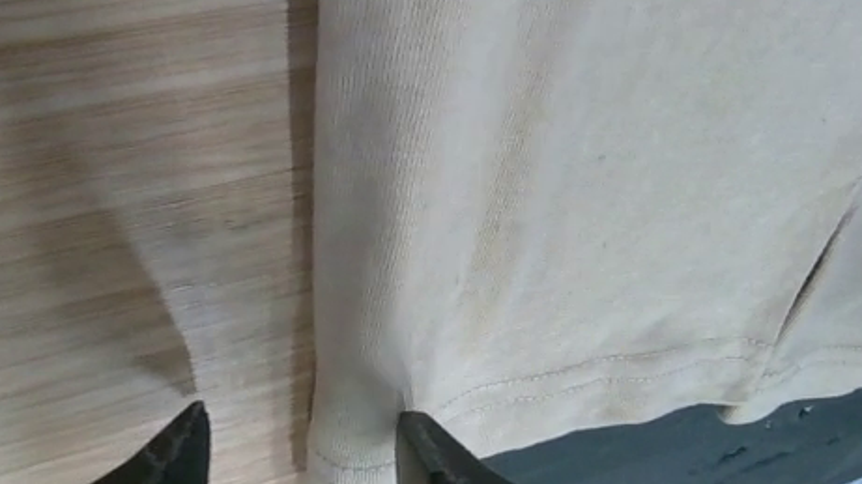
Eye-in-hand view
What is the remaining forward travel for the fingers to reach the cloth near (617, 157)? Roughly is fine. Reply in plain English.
The forward distance from the fingertips along the approach axis to the cloth near (617, 157) is 4cm.
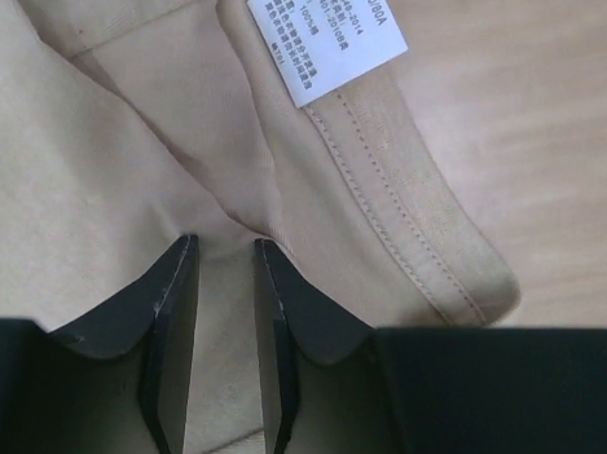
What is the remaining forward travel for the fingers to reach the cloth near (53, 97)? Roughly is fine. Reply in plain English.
The forward distance from the fingertips along the approach axis to the cloth near (53, 97) is 3cm.
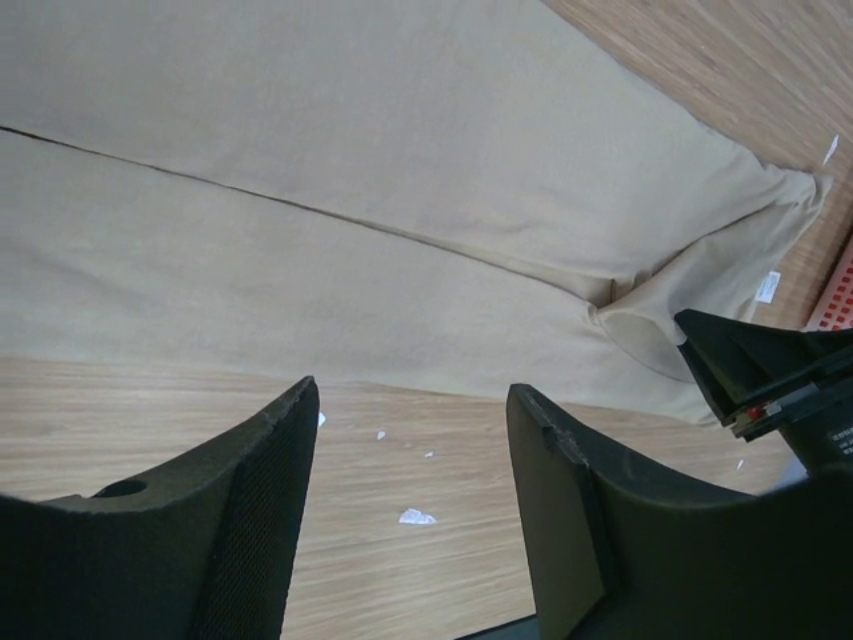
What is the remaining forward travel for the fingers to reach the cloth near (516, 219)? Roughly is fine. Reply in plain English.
The forward distance from the fingertips along the approach axis to the cloth near (516, 219) is 17cm.
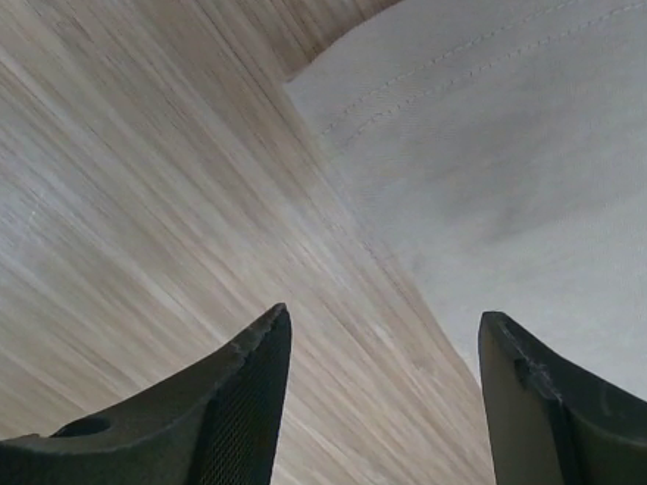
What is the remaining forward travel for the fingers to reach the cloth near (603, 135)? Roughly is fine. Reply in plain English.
The forward distance from the fingertips along the approach axis to the cloth near (603, 135) is 4cm.
